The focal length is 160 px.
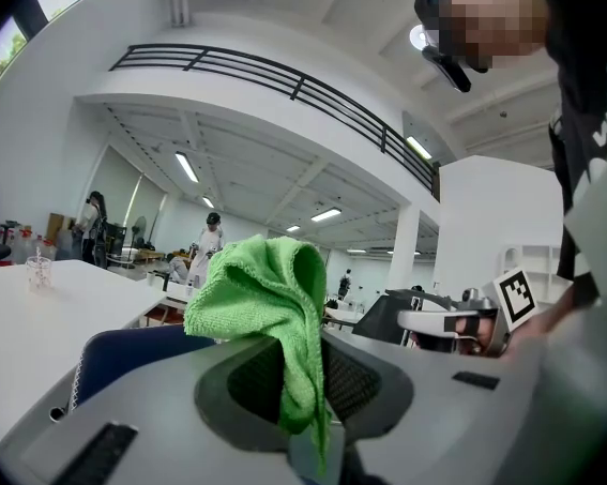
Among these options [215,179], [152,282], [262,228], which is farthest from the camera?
[262,228]

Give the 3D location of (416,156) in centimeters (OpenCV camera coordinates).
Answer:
(231.2, -176.4, 274.9)

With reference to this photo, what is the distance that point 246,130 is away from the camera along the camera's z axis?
2.00 meters

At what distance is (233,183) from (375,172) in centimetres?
336.5

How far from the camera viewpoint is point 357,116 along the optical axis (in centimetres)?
221.8

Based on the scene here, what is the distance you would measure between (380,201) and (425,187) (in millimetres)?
1033

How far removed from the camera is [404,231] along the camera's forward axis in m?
2.32

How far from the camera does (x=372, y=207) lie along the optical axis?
11.355ft

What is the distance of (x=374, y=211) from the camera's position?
3.63m

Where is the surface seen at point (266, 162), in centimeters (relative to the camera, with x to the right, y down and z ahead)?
(-66.6, -146.7, 274.2)

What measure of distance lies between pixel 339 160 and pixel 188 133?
7.218ft

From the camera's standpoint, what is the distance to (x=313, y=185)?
3.22 metres

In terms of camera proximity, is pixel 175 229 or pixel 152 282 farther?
pixel 175 229

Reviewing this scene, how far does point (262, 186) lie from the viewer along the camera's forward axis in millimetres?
3748

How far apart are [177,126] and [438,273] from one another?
5.18m

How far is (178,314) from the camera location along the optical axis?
1.40 m

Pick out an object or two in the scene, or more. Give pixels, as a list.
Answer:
- cloth [264,301]
- blue chair [133,352]

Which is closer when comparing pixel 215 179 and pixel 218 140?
pixel 218 140
